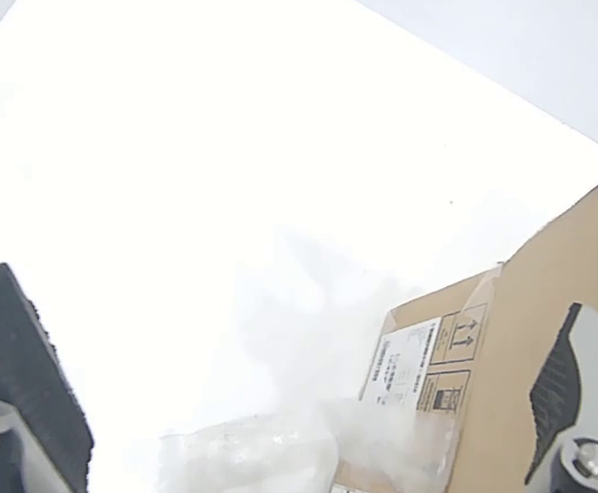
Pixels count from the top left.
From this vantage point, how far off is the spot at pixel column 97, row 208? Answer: About 401 mm.
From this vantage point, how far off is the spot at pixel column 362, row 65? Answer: About 496 mm.
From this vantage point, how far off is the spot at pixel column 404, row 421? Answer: About 323 mm.
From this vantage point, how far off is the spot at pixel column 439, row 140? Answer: About 497 mm.
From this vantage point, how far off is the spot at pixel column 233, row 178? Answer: About 435 mm.
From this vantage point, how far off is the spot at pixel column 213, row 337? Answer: About 398 mm.
